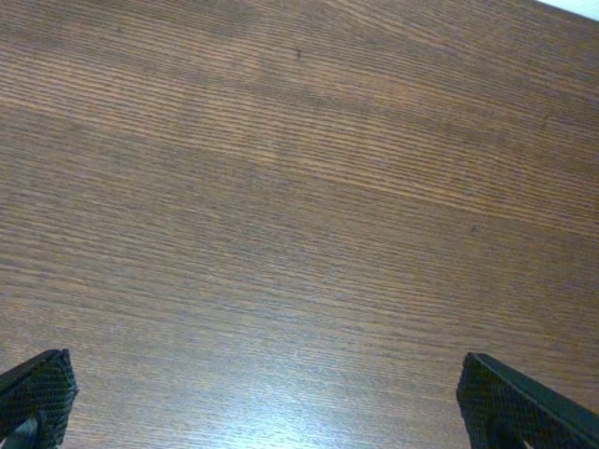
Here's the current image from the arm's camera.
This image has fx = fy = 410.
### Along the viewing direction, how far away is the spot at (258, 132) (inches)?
approximately 9.8 in

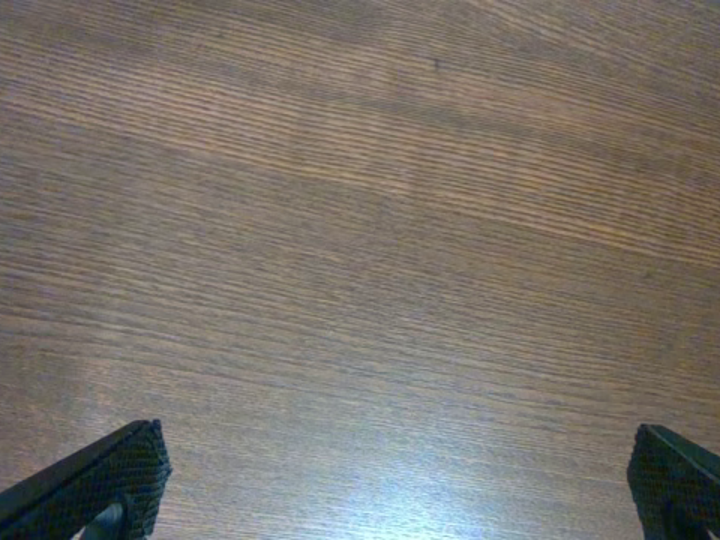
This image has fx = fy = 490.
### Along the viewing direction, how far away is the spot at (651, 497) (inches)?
approximately 3.3 in

